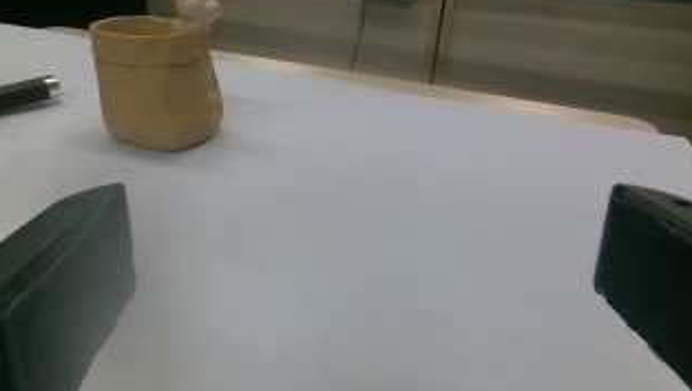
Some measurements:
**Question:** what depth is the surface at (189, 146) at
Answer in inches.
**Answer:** 12.8 inches

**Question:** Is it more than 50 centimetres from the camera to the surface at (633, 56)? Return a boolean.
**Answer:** true

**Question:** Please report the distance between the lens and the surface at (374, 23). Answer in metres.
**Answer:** 1.482 metres

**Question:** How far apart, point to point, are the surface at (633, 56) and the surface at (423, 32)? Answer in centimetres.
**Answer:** 57.7 centimetres

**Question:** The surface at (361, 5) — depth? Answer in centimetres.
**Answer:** 146.4 centimetres

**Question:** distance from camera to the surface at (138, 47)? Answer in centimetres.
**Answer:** 28.3 centimetres

